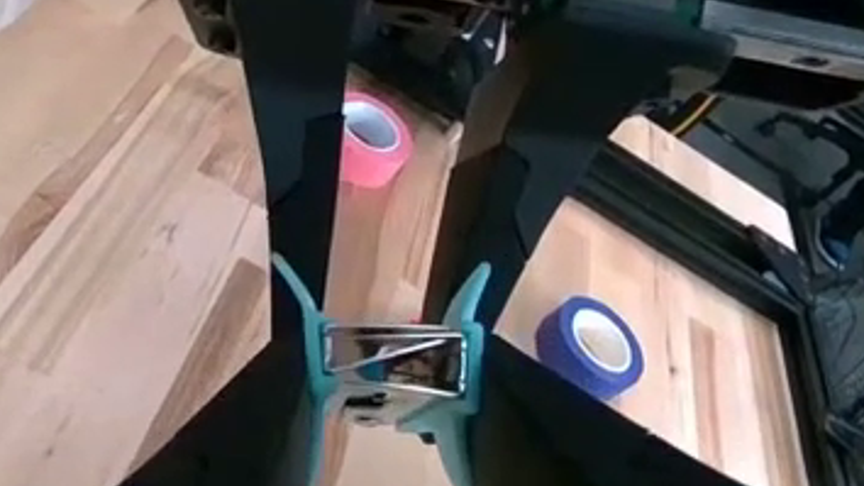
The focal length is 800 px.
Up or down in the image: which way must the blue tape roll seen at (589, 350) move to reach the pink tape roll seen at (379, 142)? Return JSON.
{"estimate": "up"}

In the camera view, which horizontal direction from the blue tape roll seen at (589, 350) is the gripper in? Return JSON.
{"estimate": "left"}

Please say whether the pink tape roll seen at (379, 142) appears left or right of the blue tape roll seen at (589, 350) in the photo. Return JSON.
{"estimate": "left"}

